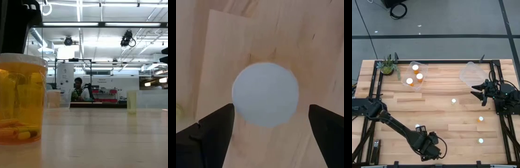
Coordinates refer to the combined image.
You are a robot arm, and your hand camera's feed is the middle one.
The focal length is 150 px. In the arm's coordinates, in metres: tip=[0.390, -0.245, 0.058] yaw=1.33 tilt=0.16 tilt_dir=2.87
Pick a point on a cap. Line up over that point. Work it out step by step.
Cap: pixel (266, 94)
Going straight down, the gripper lands at: (274, 111)
Error right in the picture ≈ -0.006 m
Error up in the picture ≈ 0.014 m
Picture right, in the arm's axes = (cos(yaw), sin(yaw)) = (cos(1.33), sin(1.33)) = (0.238, 0.971)
Picture up, in the arm's axes = (-sin(yaw), cos(yaw)) = (-0.971, 0.238)
Move = error right × picture right + error up × picture up = -0.006 × (0.238, 0.971) + 0.014 × (-0.971, 0.238) = (-0.015, -0.002) m
New position = tip + move = (0.390, -0.245) + (-0.015, -0.002) = (0.375, -0.247) m
Distance to move = √((-0.015)² + (-0.002)²) = 0.015 m
Lined up already (within 0.02 m)? 0.015 < 0.02, so yes
